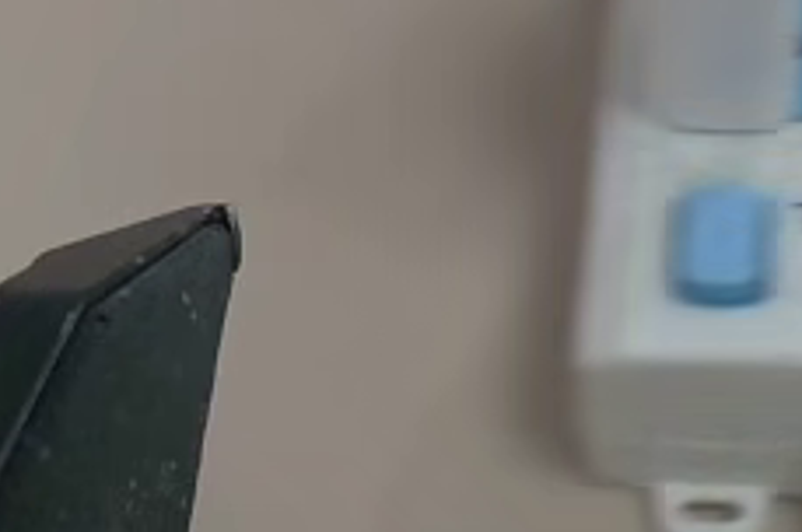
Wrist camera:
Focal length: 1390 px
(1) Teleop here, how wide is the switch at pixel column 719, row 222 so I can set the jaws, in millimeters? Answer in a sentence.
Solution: The width across the switch at pixel column 719, row 222 works out to 13 millimeters.
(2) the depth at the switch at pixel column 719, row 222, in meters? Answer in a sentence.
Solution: The camera sees the switch at pixel column 719, row 222 at a depth of 0.184 meters.
